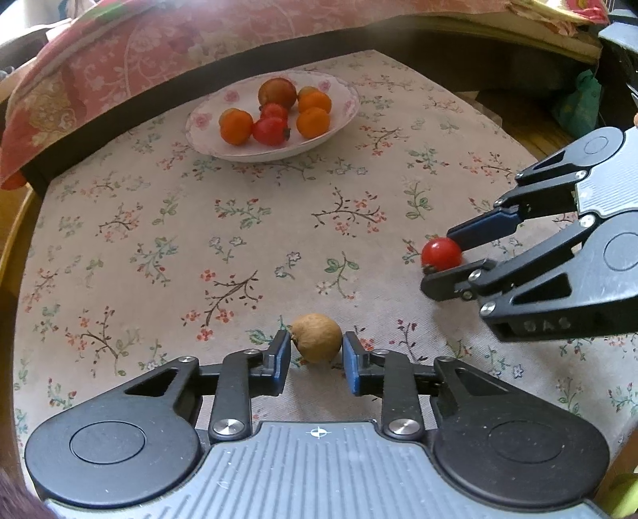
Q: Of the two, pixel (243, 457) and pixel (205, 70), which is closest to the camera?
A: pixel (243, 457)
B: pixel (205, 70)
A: A
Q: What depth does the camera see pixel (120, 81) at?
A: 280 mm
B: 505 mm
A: A
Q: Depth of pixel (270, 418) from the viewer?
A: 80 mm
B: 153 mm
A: B
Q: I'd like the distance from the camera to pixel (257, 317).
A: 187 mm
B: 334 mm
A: A
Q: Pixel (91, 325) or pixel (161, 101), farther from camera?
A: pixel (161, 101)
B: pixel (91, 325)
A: A
